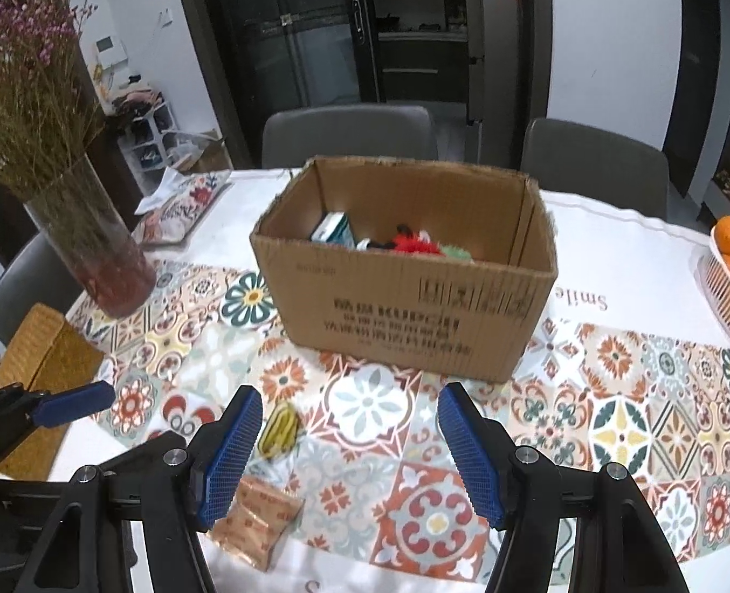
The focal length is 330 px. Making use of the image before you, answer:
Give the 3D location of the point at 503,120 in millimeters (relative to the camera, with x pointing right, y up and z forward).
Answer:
(670, 838, 1328)

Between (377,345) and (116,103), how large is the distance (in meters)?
1.924

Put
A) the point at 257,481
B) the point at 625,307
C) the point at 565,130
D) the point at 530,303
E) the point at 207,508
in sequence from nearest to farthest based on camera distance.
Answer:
1. the point at 207,508
2. the point at 530,303
3. the point at 257,481
4. the point at 625,307
5. the point at 565,130

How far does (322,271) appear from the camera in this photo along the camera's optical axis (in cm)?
24.7

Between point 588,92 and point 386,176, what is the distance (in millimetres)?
1220

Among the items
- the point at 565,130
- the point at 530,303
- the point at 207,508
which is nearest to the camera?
the point at 207,508

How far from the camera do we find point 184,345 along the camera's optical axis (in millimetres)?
376

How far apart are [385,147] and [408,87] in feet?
9.144

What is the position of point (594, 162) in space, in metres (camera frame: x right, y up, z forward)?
(0.455, 0.264, 0.502)

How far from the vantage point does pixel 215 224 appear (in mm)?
549

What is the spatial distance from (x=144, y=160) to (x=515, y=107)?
1970 millimetres

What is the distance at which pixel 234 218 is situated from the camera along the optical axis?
1.814ft

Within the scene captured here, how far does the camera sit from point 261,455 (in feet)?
0.922

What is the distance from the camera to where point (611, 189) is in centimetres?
50.6

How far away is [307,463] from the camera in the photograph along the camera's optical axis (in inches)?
10.78

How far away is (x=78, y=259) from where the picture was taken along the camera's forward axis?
33.6 cm

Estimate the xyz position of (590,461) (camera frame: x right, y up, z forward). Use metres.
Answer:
(0.219, -0.155, 0.235)

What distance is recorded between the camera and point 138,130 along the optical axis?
1.326 m

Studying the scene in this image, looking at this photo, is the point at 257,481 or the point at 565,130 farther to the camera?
the point at 565,130

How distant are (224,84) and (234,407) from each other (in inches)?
70.85

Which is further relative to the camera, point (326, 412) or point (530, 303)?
point (326, 412)

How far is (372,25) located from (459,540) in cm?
158.6

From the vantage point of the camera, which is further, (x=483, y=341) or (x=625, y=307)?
(x=625, y=307)
